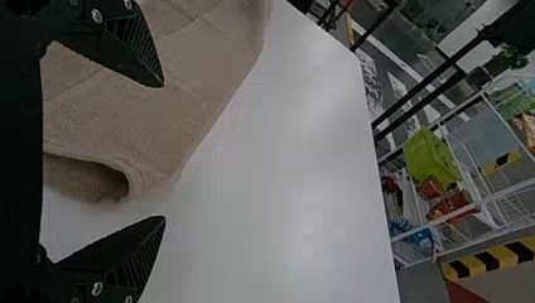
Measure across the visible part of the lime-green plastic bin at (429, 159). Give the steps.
Physical span ≈ 39.5 cm
Opposite edges: (414, 134), (446, 189)
Span in the image = √((446 − 414)² + (189 − 134)²) = 64 px
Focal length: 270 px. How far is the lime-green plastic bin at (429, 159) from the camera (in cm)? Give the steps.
Depth = focal length × physical span / span in the image = 270 × 39.5 / 64 = 166.6 cm
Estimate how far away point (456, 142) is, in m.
1.970
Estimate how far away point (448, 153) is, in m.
1.751
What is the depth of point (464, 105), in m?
1.967
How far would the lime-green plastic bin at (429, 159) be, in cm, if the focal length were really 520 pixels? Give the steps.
Depth = focal length × physical span / span in the image = 520 × 39.5 / 64 = 320.9 cm
